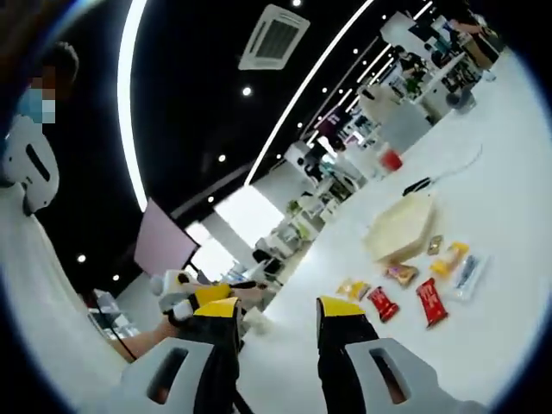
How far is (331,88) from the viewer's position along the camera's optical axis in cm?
469.5

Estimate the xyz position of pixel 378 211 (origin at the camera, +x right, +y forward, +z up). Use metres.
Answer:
(0.363, 0.606, 0.008)

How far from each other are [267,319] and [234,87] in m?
3.109

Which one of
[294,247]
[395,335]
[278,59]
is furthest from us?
[294,247]

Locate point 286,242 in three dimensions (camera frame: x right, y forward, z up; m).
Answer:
(0.184, 4.671, -0.742)

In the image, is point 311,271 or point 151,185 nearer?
point 311,271

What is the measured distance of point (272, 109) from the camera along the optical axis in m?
3.741

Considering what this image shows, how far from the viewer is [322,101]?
518.5 cm

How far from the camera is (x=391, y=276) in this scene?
0.304 metres

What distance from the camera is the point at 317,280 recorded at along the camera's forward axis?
23.15 inches

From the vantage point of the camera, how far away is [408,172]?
0.588 metres

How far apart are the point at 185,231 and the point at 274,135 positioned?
467.8cm

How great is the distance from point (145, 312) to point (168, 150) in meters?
3.608

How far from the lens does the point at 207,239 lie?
4.811 m

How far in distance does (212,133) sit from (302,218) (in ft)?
8.602

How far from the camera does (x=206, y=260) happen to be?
4.515 meters

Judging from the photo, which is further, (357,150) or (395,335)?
(357,150)
